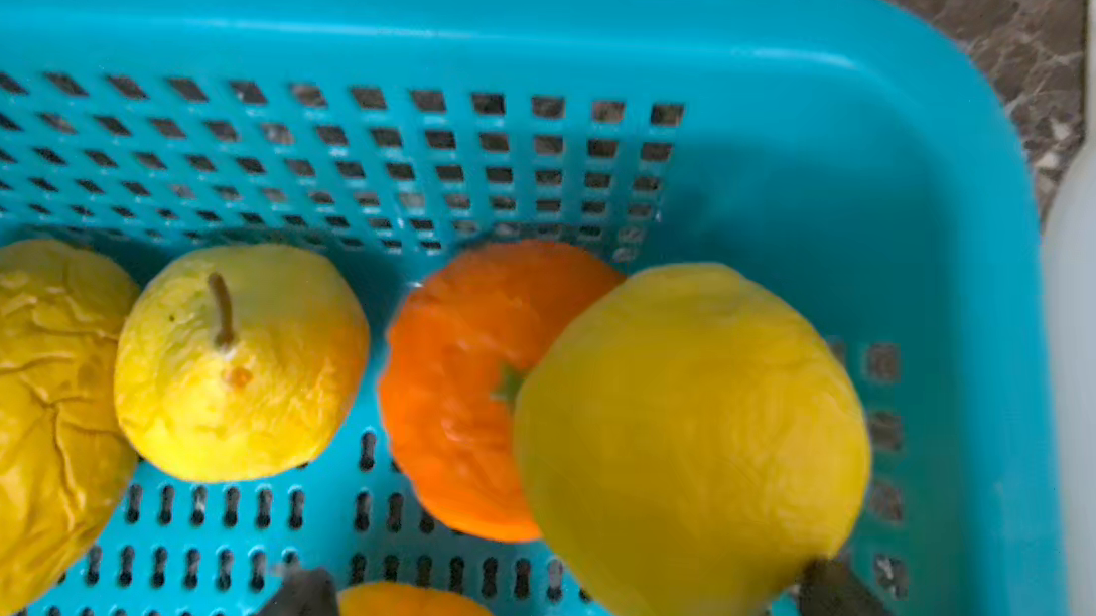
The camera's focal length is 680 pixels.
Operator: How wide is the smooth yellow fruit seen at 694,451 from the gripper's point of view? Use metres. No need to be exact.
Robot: about 0.05 m
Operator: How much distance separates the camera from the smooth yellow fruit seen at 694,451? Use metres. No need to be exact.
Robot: about 0.09 m
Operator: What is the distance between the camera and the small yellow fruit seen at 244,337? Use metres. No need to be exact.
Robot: about 0.14 m
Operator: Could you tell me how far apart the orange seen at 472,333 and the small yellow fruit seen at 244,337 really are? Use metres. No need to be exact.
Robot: about 0.05 m
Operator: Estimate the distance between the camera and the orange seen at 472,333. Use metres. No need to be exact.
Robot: about 0.14 m
